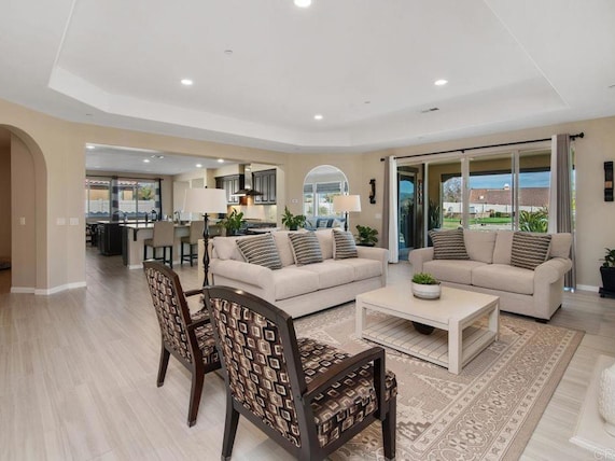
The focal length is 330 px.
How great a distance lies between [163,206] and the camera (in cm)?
1282

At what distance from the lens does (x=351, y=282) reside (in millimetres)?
4375

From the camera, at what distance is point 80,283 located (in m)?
5.26

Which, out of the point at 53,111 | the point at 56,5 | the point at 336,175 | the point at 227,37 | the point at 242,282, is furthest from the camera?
the point at 336,175

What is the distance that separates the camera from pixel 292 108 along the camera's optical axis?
5434mm

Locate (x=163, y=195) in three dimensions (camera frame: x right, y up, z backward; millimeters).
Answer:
(-5667, 1369, -12818)

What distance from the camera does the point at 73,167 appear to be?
5.14 metres

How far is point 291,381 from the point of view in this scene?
124 cm

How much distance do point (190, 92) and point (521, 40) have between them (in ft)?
12.9

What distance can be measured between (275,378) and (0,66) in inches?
161

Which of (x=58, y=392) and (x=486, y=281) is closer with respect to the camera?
(x=58, y=392)

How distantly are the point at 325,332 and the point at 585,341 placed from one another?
244 cm

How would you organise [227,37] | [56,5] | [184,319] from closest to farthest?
[184,319] → [56,5] → [227,37]

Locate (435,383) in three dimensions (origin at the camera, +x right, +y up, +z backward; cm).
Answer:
(93, -112, -242)

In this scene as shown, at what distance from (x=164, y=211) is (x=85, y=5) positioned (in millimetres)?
11002

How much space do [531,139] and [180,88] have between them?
569cm

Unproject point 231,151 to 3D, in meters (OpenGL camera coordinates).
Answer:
(-1.62, 1.67, -6.92)

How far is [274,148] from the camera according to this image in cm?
737

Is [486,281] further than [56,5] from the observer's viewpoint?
Yes

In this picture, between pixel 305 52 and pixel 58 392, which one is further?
pixel 305 52

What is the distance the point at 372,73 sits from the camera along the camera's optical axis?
13.3 ft

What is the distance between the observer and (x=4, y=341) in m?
3.08

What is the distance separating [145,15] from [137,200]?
10.9m
